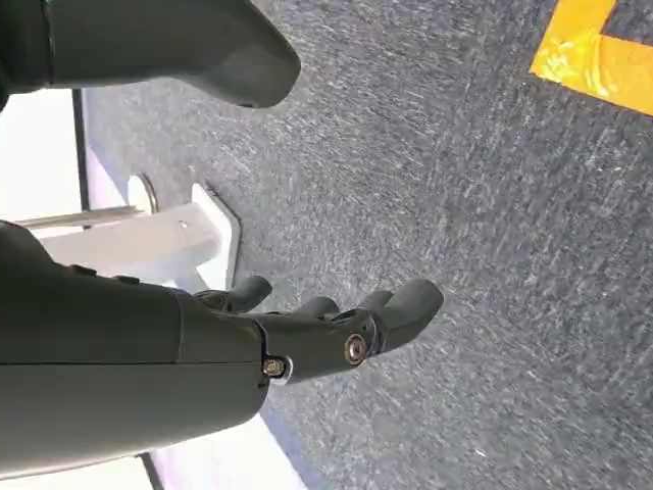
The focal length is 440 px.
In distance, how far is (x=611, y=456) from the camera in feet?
1.926

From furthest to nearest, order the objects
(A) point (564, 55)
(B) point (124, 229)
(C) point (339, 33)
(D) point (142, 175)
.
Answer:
1. (D) point (142, 175)
2. (B) point (124, 229)
3. (C) point (339, 33)
4. (A) point (564, 55)

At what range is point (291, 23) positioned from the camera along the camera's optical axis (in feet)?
2.888

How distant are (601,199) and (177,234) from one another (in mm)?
1036

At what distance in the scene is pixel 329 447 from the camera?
44.75 inches

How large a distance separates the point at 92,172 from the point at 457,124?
8.048ft

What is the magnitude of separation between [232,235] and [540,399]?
2.815 feet

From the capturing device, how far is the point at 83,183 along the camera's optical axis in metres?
2.700

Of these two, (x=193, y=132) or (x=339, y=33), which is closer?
(x=339, y=33)

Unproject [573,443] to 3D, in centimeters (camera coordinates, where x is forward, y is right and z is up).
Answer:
(62.2, 34.5, -27.7)

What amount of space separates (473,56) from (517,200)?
0.206 metres

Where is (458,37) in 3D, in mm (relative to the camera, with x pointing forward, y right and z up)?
(620, 183, 289)

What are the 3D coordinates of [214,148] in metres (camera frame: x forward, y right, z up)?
(1.243, -0.318, 0.274)

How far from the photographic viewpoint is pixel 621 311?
54.0 cm

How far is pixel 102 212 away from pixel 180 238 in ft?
2.678

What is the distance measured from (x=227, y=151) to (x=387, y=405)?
2.506ft

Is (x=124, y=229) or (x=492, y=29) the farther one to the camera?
(x=124, y=229)

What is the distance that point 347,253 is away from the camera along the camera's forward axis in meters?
0.906

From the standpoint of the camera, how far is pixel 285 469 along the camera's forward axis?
4.532ft

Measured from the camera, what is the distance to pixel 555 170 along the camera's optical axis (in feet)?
1.852

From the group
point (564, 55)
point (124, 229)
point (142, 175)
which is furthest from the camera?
point (142, 175)

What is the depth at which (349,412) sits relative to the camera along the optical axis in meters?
1.031
